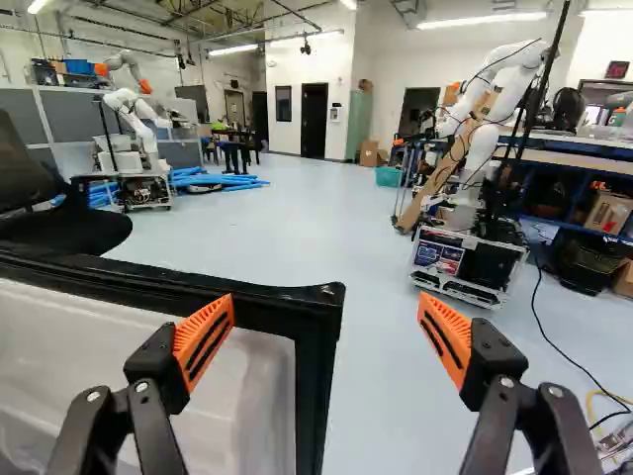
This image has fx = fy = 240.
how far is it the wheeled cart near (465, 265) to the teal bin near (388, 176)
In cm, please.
~345.2 centimeters
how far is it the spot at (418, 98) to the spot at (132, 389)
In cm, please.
~838.2 centimeters
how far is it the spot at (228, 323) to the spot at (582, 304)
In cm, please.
~232.6 centimeters
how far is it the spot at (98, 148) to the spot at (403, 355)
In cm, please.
~326.8 centimeters
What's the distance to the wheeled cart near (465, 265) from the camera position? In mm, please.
~1422 millimeters
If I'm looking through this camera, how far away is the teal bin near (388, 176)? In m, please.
~4.527 meters
